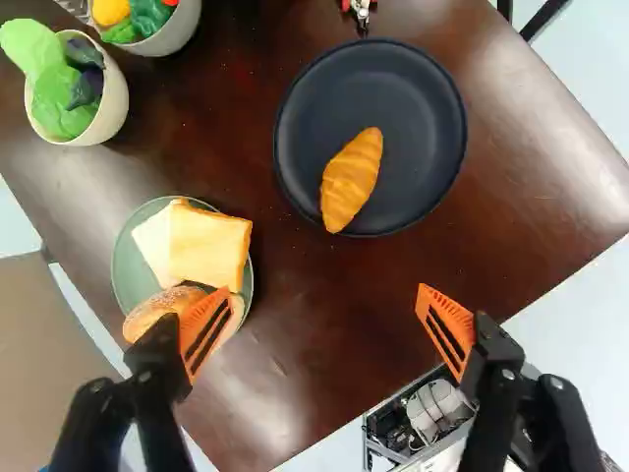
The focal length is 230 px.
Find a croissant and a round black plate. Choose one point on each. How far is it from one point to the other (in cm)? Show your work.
Croissant: pixel (351, 179), depth ≈ 29.0 cm
Round black plate: pixel (423, 109), depth ≈ 30.8 cm
Offset across the image ≈ 13.9 cm
Depth offset = 30.8 - 29.0 = 1.8 cm
Total distance = sqrt(offset across the image^2 + depth offset^2) = sqrt(13.9^2 + 1.8^2) = 14.0 cm
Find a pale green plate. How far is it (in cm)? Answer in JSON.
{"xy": [123, 260], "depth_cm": 39.3}
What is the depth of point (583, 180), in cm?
29.0
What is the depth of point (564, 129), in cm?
28.8
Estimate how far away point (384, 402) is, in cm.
83.1
